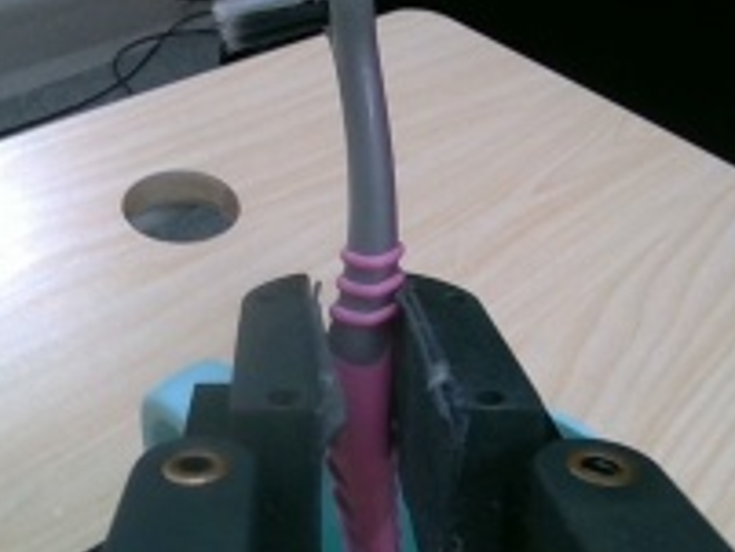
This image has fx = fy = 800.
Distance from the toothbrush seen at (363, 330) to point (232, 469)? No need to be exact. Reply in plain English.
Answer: Measured point to point, point (232, 469) and the toothbrush seen at (363, 330) are 32 mm apart.
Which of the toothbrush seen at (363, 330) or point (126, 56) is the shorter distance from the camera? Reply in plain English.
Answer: When the toothbrush seen at (363, 330) and point (126, 56) are compared by distance to the camera, the closer is the toothbrush seen at (363, 330).
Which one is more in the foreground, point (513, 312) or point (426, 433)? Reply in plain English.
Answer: Measured from the camera, the closer of point (513, 312) and point (426, 433) is point (426, 433).
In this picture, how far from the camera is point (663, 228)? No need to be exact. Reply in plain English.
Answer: Point (663, 228) is at a depth of 379 mm.
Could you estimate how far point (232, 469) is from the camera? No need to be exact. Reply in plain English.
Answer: Point (232, 469) is at a depth of 70 mm.
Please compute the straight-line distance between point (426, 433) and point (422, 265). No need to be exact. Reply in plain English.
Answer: The estimated distance from point (422, 265) to point (426, 433) is 246 mm.
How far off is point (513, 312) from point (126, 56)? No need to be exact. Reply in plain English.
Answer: As the crow flies, point (126, 56) to point (513, 312) is 1637 mm.
